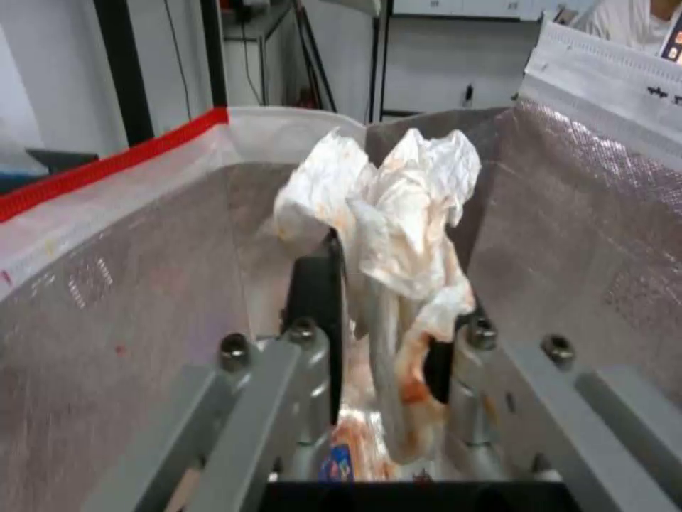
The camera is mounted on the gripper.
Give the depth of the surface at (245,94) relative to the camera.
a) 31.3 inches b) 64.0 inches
b
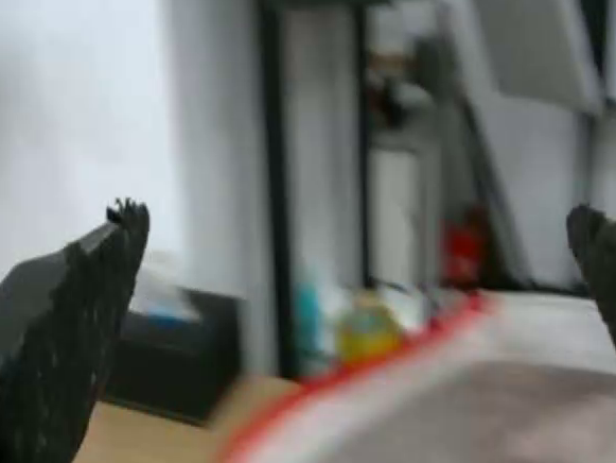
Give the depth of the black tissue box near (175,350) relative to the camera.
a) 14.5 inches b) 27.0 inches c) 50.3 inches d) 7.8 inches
b
